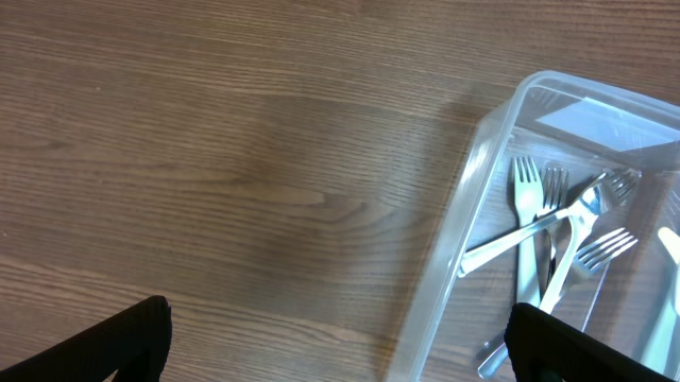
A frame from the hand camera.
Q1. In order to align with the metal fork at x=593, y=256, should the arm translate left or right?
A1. right

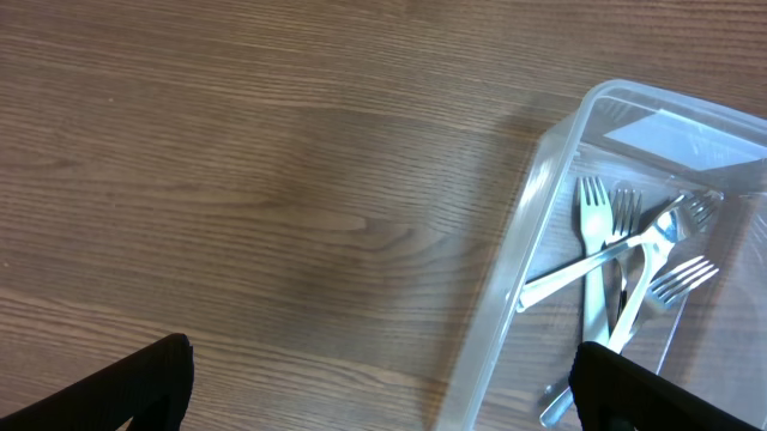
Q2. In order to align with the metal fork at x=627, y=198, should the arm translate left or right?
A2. right

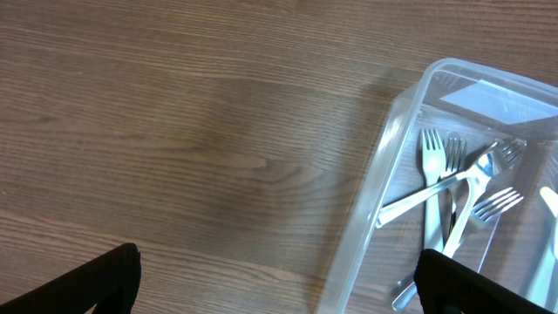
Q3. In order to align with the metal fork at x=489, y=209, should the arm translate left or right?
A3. right

